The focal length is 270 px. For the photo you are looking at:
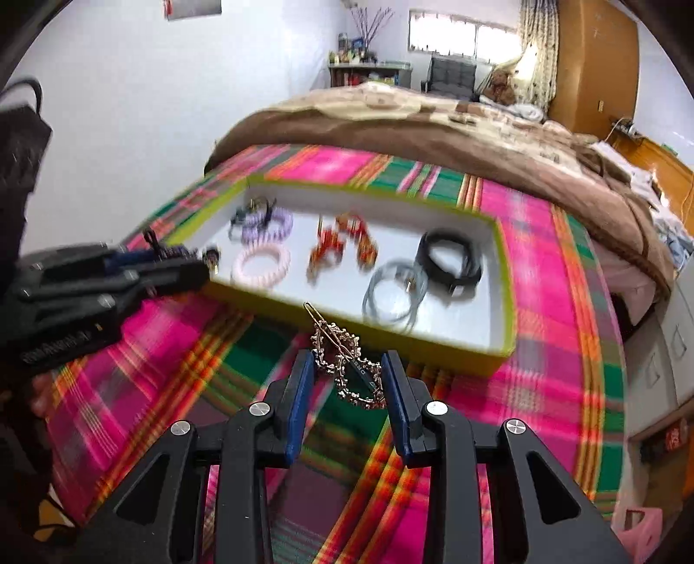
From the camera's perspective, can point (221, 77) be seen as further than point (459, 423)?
Yes

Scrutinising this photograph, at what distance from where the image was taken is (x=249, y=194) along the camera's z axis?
0.951 feet

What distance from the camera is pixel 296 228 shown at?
0.841ft

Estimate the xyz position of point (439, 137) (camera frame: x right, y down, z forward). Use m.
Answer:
(0.272, -0.444, 0.647)

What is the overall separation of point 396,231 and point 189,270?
18.5 centimetres

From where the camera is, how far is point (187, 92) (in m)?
0.98

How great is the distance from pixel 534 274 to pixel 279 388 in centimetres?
24.6

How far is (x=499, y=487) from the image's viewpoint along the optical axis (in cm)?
5.2

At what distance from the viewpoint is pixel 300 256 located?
22.8cm

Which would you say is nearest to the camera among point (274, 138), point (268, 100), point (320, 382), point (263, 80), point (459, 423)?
point (459, 423)

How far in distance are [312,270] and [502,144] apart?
0.86 m

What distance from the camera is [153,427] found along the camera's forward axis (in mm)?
128

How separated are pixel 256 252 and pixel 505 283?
0.680 feet

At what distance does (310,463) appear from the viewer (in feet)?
0.40

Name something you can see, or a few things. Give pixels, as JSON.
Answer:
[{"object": "gold leaf-shaped hair clip", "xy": [347, 369]}]

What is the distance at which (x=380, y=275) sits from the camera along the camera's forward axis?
0.686 feet

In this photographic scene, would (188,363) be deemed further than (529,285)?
No

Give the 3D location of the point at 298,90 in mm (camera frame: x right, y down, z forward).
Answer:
(-399, -1712, 1773)
